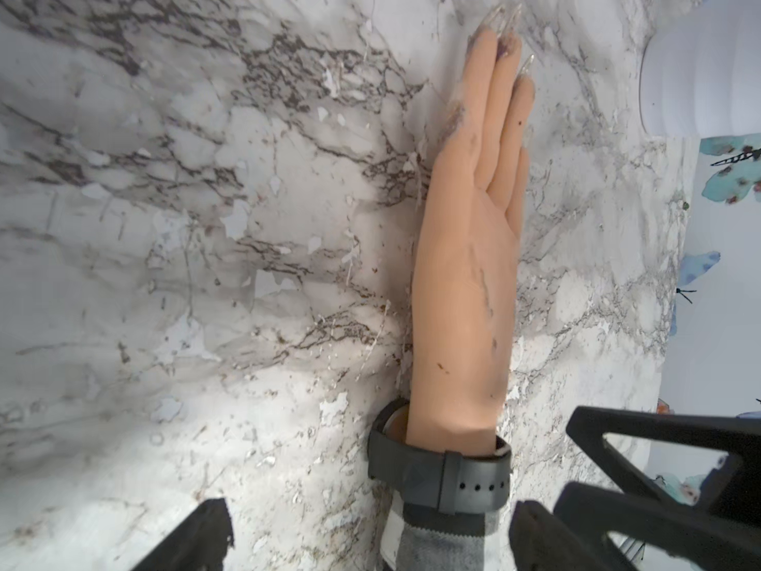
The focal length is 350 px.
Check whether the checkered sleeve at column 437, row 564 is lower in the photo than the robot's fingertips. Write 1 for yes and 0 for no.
1.
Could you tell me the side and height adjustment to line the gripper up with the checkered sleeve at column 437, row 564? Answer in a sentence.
In the wrist camera view, aligning the jaws with the checkered sleeve at column 437, row 564 takes a move of 0.029m to the right and 0.062m down.
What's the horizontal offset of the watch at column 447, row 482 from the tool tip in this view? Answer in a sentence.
The sideways correction needed to align the end effector with the watch at column 447, row 482 is 0.033m to the right.
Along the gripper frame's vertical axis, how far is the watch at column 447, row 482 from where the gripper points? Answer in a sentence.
The TCP, moving up or down in the gripper frame to center on the watch at column 447, row 482, needs to go 0.032m down.
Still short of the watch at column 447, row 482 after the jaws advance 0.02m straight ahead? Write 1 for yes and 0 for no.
1
